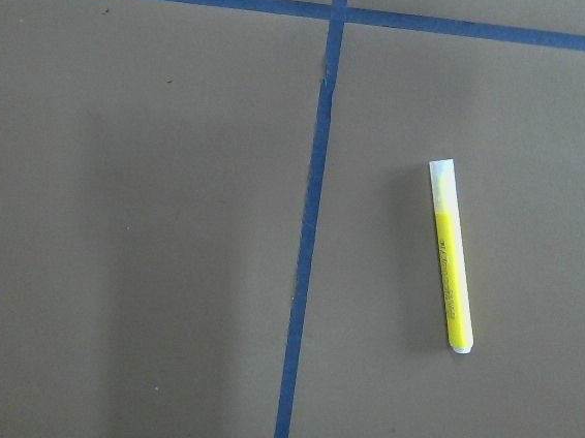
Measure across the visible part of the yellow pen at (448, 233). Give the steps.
Actual size: about 13.4 cm
Opposite edges: (440, 160), (462, 352)
Apparent size = sqrt((462 - 440)^2 + (352 - 160)^2) = 193 px
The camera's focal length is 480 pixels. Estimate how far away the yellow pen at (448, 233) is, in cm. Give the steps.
Depth = focal length * actual size / apparent size = 480 * 13.4 / 193 = 33.3 cm
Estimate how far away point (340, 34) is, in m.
0.33
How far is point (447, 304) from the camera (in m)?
0.33
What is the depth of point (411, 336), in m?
0.34
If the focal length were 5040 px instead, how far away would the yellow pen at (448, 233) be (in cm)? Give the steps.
Depth = focal length * actual size / apparent size = 5040 * 13.4 / 193 = 349.9 cm
